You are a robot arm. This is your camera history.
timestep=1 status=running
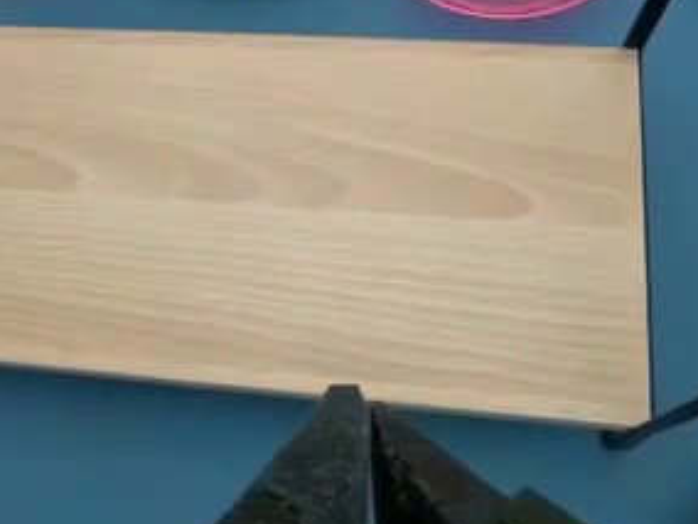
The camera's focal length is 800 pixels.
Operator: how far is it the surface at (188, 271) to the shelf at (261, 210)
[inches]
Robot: 1.9
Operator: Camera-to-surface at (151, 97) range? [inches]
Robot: 16.8
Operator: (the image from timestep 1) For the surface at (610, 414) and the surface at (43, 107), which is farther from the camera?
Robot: surface at (43, 107)
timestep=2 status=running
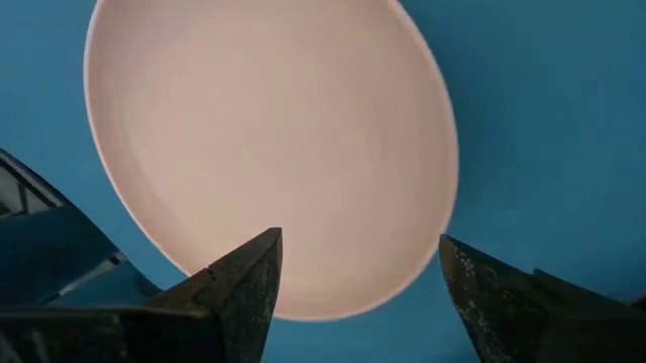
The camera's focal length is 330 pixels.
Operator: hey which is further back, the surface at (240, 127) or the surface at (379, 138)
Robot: surface at (240, 127)
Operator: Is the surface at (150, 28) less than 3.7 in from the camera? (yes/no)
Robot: no
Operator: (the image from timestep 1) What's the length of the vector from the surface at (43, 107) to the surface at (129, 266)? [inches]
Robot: 4.4
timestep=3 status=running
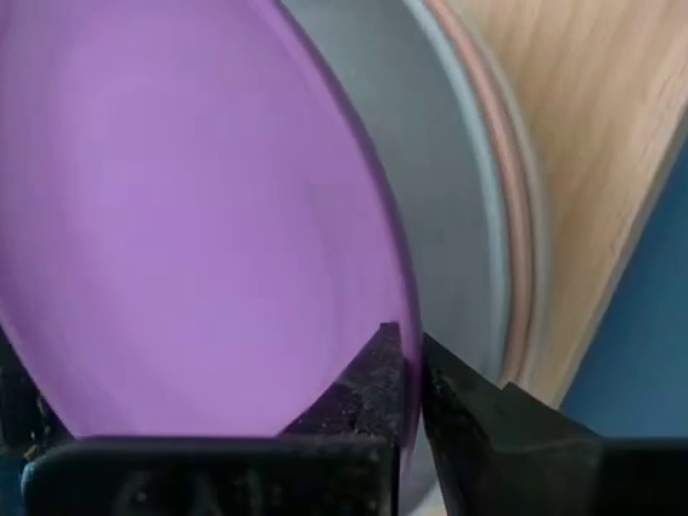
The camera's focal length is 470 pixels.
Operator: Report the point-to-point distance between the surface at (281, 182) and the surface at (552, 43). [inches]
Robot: 3.3
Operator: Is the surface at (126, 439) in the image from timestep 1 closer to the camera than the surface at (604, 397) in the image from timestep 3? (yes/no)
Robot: no
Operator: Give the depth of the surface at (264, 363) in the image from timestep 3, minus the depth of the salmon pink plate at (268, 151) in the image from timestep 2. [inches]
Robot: -1.3
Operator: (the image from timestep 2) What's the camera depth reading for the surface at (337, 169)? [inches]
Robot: 6.8
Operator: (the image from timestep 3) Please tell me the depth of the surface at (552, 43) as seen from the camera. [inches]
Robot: 4.9
